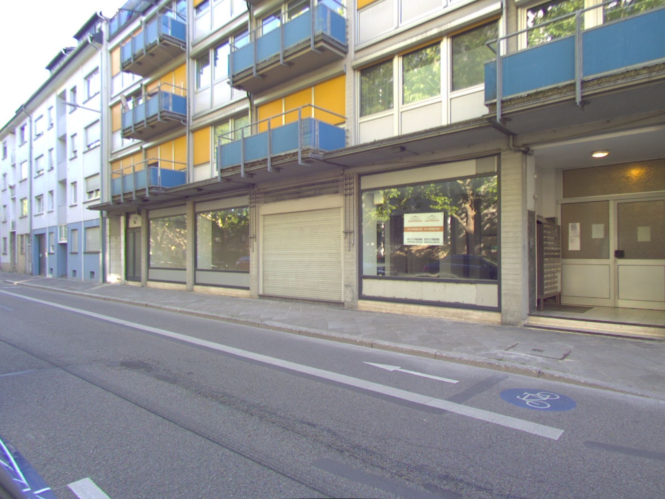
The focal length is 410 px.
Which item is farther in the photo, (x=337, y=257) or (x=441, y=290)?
(x=337, y=257)

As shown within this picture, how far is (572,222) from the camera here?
30.6 ft

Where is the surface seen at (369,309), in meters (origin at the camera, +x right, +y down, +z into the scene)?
(0.92, 1.43, 10.15)

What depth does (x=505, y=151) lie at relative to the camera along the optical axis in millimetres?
7911

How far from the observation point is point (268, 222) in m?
12.9

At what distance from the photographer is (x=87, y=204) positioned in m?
23.3

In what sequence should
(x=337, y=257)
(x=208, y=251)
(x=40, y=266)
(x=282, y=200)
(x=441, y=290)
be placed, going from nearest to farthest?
(x=441, y=290)
(x=337, y=257)
(x=282, y=200)
(x=208, y=251)
(x=40, y=266)

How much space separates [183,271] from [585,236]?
44.6 ft

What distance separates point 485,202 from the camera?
15.8m

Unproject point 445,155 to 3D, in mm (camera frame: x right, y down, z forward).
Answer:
(2399, -1924, 8734)

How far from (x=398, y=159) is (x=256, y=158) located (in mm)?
3753

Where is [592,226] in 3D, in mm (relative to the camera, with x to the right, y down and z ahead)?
(5753, -504, 9091)

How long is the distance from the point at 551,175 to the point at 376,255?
14.8 ft

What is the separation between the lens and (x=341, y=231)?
10.8 meters

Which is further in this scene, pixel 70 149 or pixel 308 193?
pixel 70 149

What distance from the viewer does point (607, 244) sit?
29.2 ft

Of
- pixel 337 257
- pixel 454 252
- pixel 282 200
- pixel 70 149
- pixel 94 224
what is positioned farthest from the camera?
pixel 70 149

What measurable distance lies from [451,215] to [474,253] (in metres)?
2.77

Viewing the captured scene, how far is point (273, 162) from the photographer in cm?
1047

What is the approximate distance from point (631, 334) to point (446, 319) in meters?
3.17

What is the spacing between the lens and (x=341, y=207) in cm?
1082

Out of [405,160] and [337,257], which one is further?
[337,257]

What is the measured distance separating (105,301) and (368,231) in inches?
419
